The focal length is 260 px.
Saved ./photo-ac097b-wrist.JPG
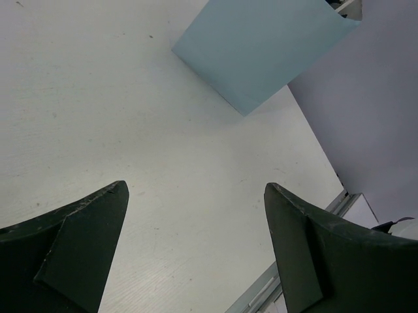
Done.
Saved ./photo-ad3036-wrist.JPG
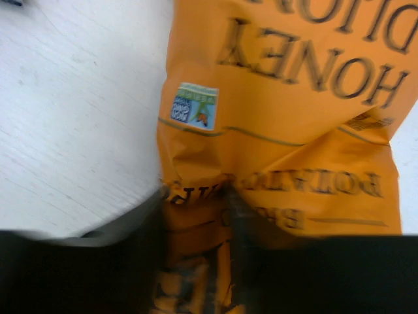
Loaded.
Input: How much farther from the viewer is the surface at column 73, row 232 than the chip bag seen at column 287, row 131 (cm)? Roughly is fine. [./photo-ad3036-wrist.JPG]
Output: 3 cm.
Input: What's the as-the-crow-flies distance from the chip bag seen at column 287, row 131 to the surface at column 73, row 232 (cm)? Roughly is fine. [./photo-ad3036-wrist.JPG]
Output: 14 cm.
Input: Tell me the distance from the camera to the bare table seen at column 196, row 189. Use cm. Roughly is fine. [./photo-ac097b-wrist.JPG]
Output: 42 cm.
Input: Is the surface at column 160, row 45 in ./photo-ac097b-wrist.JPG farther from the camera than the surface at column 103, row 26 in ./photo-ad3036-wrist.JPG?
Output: Yes.
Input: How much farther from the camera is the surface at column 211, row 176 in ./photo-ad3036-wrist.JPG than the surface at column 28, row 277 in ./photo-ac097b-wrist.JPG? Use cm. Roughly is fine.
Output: 6 cm.
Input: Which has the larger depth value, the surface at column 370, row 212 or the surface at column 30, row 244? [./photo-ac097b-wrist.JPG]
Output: The surface at column 370, row 212.
